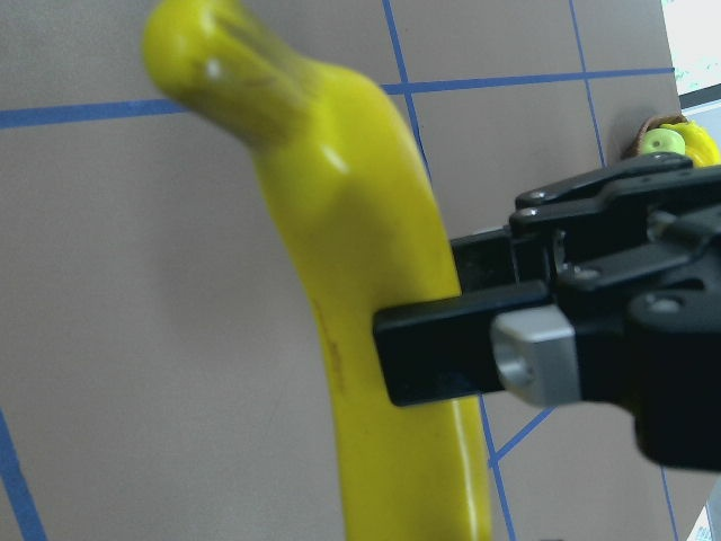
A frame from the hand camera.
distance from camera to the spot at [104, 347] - 32.0 centimeters
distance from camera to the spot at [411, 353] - 11.6 centimeters
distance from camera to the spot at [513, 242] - 14.3 centimeters
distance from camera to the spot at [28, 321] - 29.5 centimeters
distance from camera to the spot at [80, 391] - 31.0 centimeters
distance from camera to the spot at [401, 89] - 50.9 centimeters
